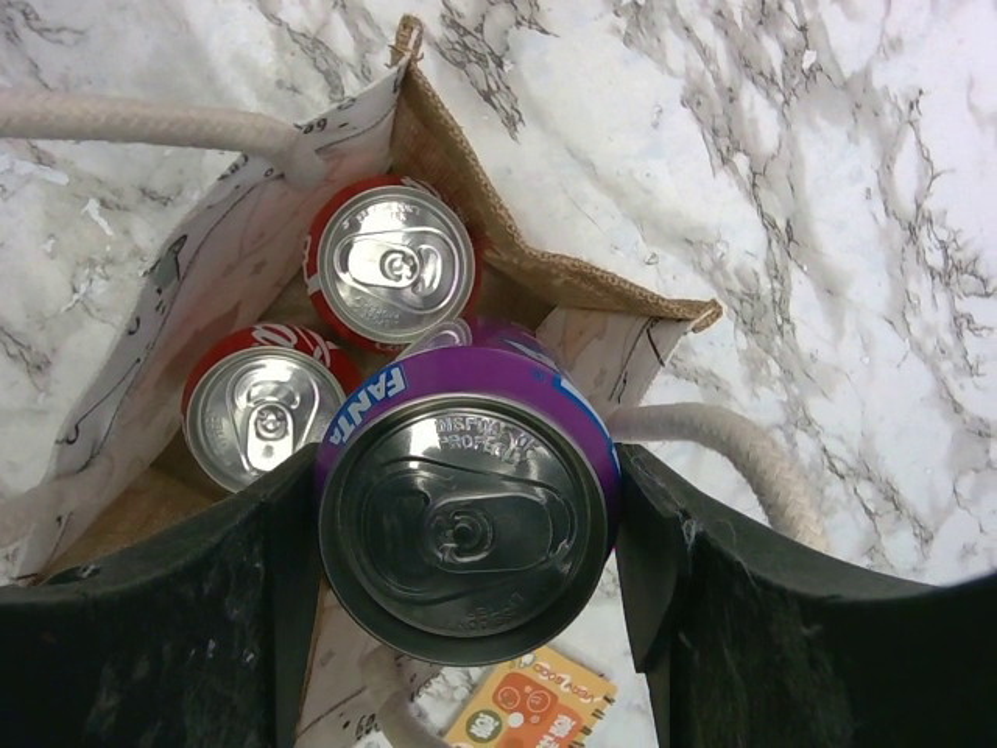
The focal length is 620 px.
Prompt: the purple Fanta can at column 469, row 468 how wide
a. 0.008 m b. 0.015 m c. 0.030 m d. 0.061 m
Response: d.

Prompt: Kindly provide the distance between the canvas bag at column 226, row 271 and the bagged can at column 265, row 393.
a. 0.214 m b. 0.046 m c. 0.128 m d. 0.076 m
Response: b.

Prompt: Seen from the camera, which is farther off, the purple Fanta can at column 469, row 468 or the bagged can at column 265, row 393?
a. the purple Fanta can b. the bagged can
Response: b.

